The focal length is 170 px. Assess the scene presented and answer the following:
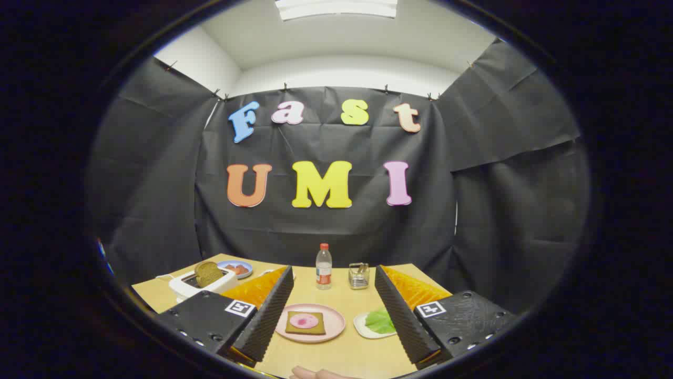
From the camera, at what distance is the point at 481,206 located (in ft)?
2.35

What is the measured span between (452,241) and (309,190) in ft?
3.36

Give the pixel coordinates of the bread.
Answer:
(305, 322)

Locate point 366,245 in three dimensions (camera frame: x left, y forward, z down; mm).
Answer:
(-152, 984, 365)

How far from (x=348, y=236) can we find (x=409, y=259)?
45.3 centimetres

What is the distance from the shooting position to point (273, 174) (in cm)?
98.7

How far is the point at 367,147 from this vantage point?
3.446ft

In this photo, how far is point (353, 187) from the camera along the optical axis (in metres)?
1.02

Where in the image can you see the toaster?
[184,287]

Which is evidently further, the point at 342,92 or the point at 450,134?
the point at 342,92

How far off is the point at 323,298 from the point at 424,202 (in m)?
0.86

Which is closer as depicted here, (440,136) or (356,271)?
(356,271)

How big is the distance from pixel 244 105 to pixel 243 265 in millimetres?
1300

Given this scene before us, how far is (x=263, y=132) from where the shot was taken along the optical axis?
1.01m

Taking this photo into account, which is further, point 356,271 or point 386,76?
point 386,76

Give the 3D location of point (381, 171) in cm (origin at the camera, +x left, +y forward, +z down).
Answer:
(-25.0, 103.1, -15.4)

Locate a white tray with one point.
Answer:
(362, 327)

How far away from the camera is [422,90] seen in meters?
1.09

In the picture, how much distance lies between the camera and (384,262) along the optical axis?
0.98 meters

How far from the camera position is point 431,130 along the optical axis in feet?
3.42
